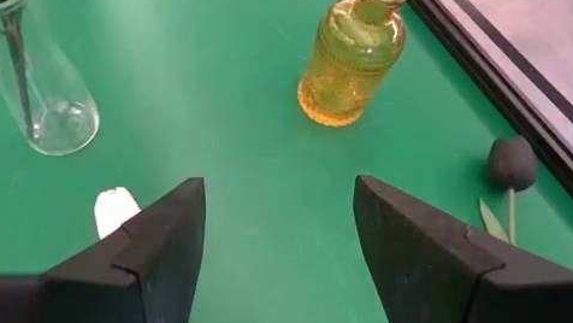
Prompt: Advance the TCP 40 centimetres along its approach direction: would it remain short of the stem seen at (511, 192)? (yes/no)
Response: no

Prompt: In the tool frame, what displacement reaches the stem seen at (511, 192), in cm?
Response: right 21.3 centimetres, down 10.3 centimetres, forward 18.5 centimetres

